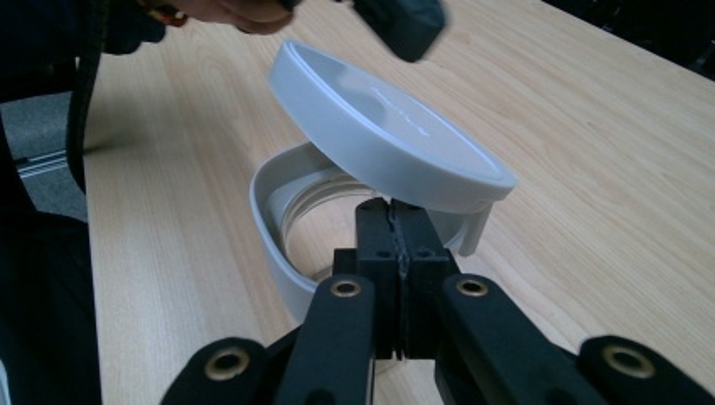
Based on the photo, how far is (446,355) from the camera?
0.07 metres

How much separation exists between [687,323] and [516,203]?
0.397ft

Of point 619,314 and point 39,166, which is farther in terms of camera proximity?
point 39,166

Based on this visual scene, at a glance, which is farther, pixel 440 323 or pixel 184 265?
pixel 184 265

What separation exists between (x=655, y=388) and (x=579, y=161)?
0.31 m

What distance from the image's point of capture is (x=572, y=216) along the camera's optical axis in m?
0.27

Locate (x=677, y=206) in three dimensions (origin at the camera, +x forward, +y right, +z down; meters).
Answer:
(0.280, 0.246, 0.004)

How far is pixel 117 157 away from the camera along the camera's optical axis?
30.2 cm

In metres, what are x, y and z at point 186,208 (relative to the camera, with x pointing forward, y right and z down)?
(0.269, -0.126, 0.005)

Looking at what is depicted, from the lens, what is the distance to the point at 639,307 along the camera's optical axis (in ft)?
0.74

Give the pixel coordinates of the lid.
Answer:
(388, 134)

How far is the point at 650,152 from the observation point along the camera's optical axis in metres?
0.32

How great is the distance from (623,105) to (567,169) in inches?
5.19

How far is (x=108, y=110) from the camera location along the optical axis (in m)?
0.34

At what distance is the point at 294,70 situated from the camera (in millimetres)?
99

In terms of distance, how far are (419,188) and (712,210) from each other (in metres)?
0.31

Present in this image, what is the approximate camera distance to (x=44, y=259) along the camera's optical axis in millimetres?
289

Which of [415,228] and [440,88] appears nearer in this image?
[415,228]
